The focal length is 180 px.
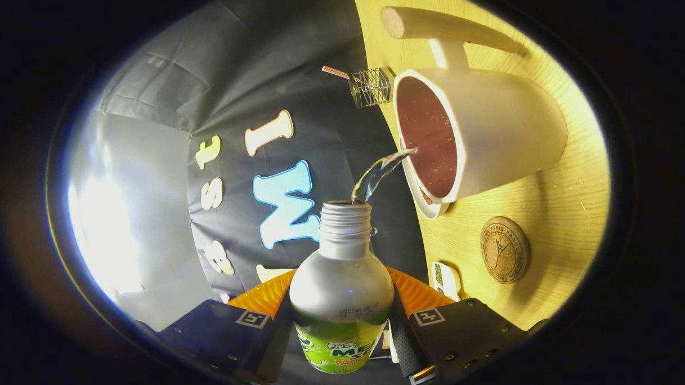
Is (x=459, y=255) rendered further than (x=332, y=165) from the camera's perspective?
No

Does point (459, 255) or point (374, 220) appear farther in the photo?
point (374, 220)

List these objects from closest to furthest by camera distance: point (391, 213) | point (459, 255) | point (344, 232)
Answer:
point (344, 232) → point (459, 255) → point (391, 213)

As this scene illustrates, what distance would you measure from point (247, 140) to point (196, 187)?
50.7 cm

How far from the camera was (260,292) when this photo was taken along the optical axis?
0.091m

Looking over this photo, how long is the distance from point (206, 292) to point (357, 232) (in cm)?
141.7

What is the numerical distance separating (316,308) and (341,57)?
946 mm

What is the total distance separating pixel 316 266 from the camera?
9.6 centimetres

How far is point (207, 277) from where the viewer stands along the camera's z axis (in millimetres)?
805

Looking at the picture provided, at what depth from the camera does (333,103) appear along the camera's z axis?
2.360ft

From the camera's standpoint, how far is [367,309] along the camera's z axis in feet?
0.265

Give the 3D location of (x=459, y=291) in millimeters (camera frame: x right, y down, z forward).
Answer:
(248, 240, 277)

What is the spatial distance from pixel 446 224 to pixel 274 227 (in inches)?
24.80

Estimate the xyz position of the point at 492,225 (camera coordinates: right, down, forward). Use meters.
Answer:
(0.192, 0.048, 0.175)

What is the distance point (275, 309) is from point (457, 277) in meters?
0.356

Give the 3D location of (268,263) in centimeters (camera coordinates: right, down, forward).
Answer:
(-32.2, 35.5, 70.5)

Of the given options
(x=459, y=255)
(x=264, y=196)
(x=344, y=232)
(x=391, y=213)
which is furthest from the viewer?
(x=264, y=196)

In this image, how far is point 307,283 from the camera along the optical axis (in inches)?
3.56

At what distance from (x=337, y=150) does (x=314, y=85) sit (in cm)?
41.8

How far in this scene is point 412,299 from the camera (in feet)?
0.277

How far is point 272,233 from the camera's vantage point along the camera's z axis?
2.344ft

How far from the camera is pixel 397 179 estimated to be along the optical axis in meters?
0.626

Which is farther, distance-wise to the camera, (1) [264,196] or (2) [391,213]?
(1) [264,196]
